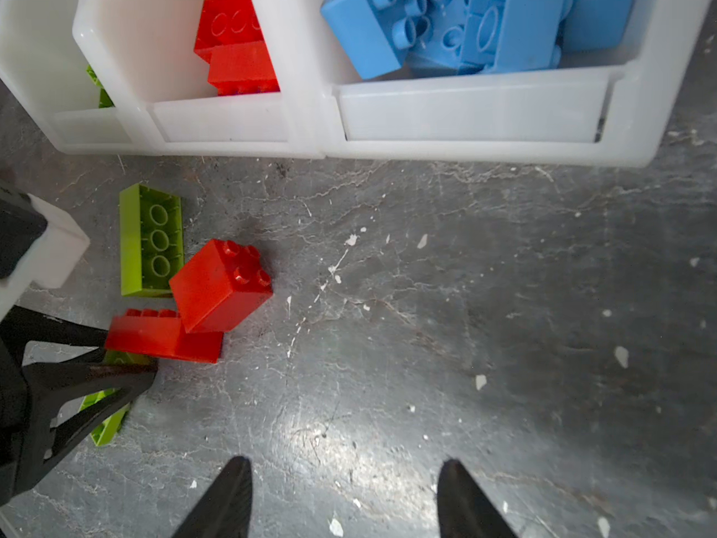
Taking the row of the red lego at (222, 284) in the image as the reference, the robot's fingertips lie below it.
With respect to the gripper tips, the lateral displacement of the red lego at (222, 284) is 6.6 cm left.
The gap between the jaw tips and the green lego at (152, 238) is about 20.0 cm.
